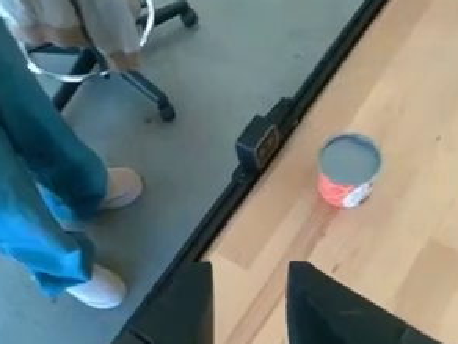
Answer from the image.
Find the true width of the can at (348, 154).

about 6.0 cm

